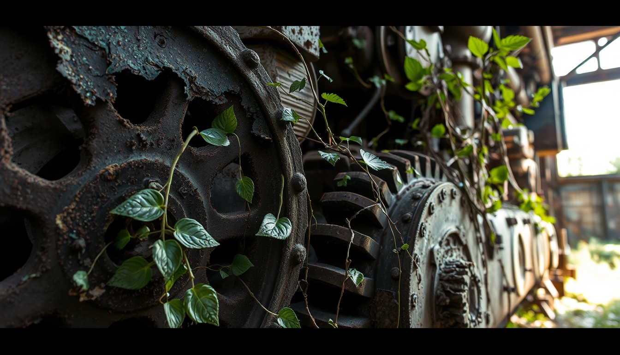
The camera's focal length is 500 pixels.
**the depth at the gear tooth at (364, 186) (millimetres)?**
969 mm

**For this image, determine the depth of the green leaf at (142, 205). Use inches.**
22.6 in

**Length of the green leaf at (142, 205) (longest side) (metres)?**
0.062 m

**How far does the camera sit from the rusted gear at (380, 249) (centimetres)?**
92.3 cm

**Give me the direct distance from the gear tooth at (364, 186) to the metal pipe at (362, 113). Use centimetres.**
40.8 cm

